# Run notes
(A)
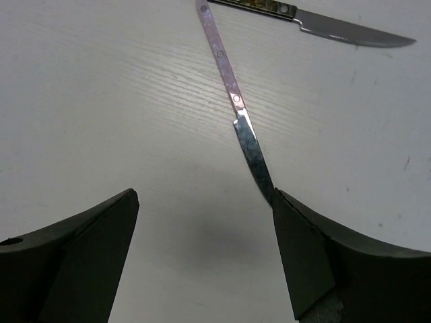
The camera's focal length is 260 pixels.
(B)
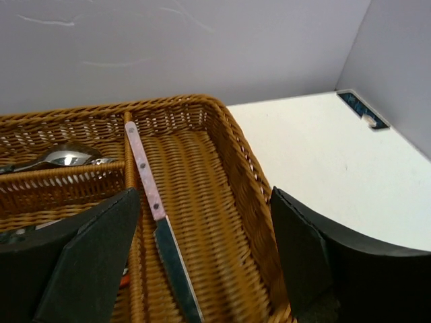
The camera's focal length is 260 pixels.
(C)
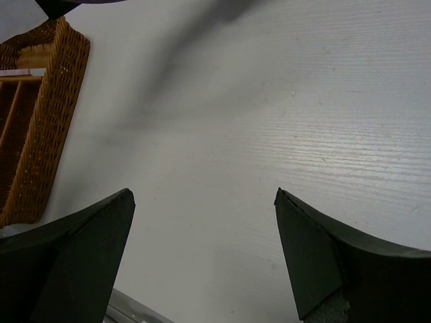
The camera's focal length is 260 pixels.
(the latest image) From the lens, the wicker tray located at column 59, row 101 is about 467 mm away.
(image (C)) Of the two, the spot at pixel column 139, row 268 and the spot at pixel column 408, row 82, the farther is the spot at pixel column 139, row 268.
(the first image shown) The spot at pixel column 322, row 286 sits 79 mm from the camera.
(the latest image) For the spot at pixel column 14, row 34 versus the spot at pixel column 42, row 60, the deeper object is the spot at pixel column 42, row 60.
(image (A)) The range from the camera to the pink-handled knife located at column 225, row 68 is 259 mm.
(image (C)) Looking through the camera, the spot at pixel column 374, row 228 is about 230 mm away.
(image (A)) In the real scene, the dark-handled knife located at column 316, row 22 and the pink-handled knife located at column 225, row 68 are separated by 99 mm, point to point.
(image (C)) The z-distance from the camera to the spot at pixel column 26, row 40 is 586 mm.
